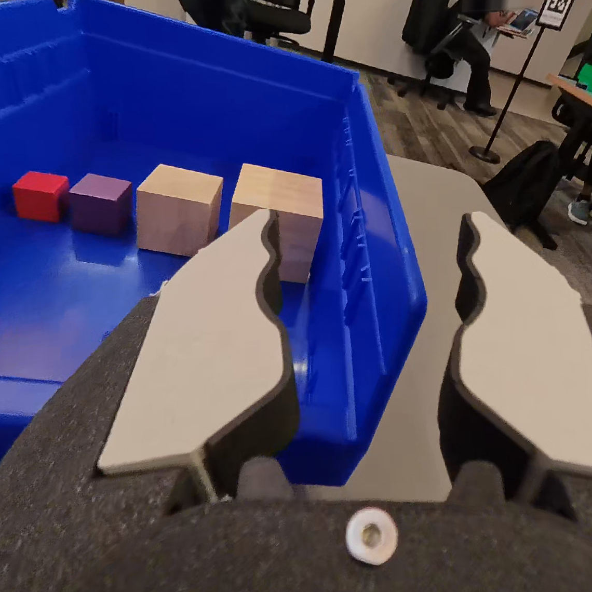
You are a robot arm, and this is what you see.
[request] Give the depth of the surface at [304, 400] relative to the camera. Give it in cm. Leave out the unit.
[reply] 20.5
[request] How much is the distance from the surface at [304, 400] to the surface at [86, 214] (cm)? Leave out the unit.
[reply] 16.6
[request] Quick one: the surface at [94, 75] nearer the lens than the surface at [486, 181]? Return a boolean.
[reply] true
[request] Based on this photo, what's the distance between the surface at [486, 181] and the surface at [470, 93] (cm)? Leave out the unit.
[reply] 170.2
